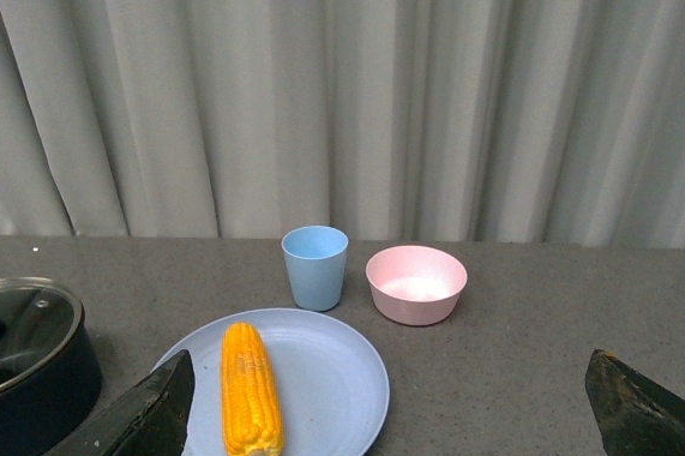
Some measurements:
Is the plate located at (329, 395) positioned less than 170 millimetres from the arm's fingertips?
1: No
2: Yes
1
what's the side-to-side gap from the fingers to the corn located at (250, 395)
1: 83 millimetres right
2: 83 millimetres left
2
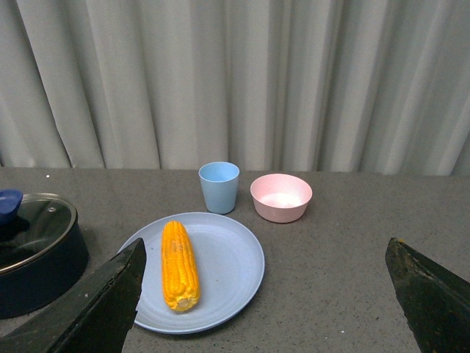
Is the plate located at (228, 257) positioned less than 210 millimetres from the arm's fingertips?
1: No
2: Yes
1
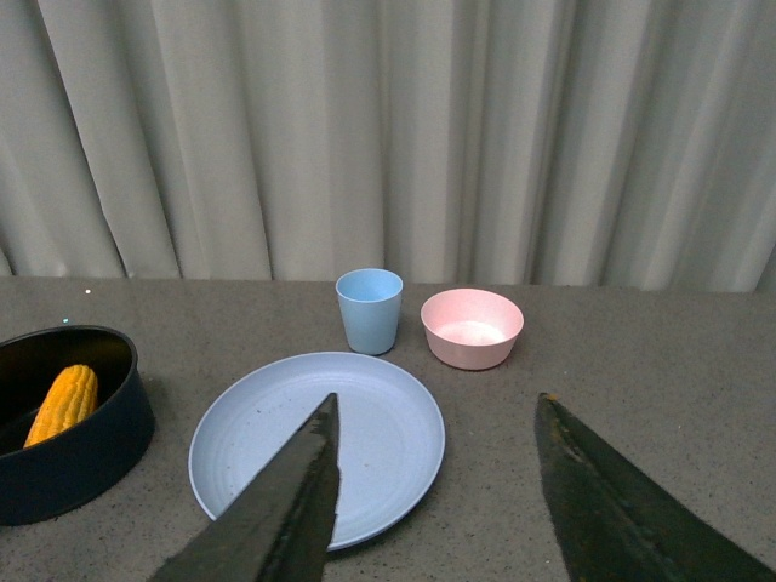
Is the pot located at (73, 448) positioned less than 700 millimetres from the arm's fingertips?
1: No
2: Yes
2
